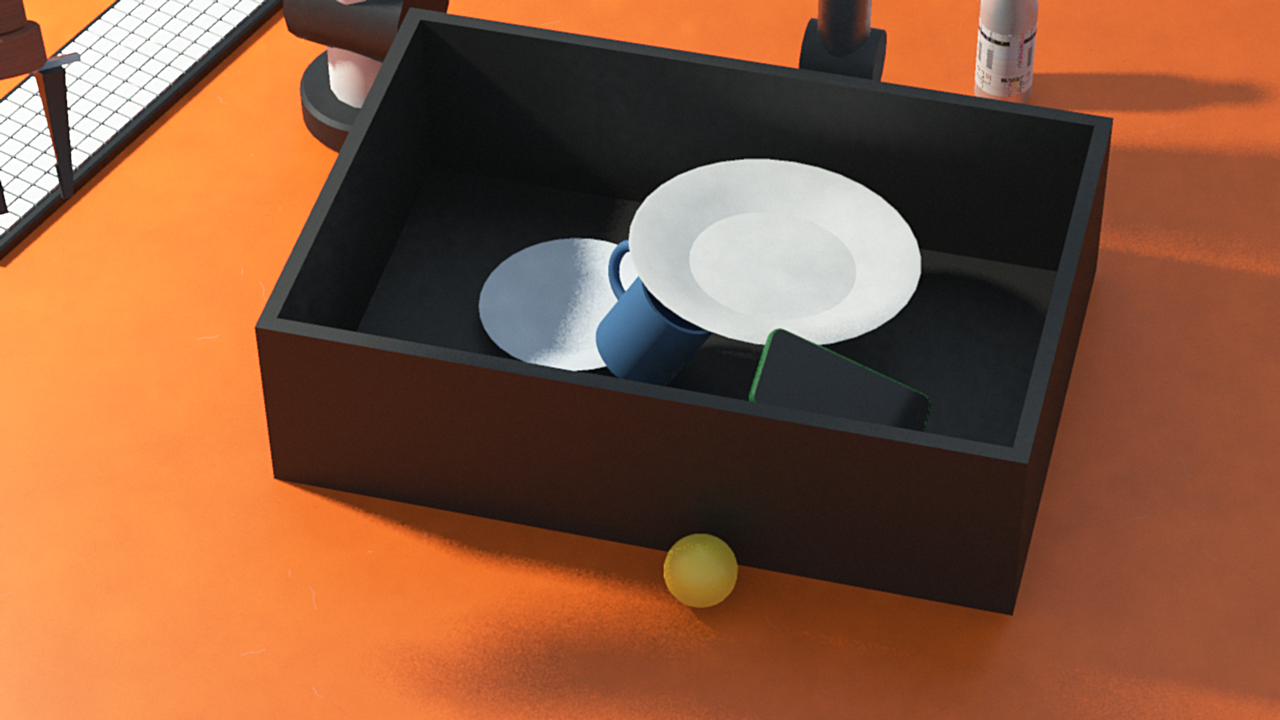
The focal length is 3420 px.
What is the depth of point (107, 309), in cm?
288.8
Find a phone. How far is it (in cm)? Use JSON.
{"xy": [833, 385], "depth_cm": 266.8}
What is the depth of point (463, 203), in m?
2.973
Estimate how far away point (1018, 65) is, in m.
3.023
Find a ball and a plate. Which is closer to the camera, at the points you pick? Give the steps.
Ball: at (700, 570), depth ≈ 260.4 cm
Plate: at (552, 302), depth ≈ 287.7 cm
Depths: 260.4 < 287.7
Answer: ball
